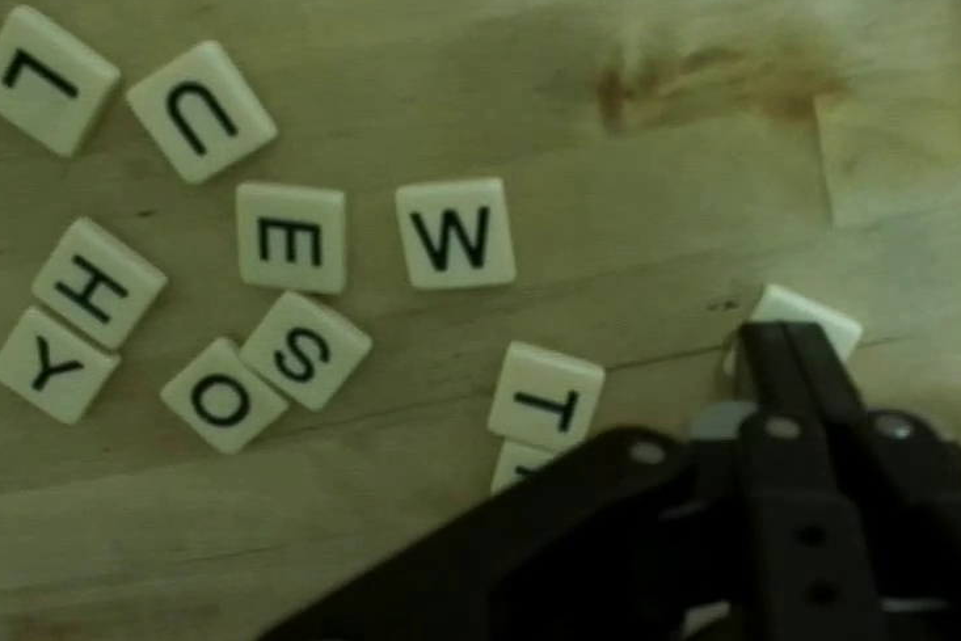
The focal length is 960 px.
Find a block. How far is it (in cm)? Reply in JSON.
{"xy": [816, 311], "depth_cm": 17.1}
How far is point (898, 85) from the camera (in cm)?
15.5
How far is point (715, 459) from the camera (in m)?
0.130
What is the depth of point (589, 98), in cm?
16.0
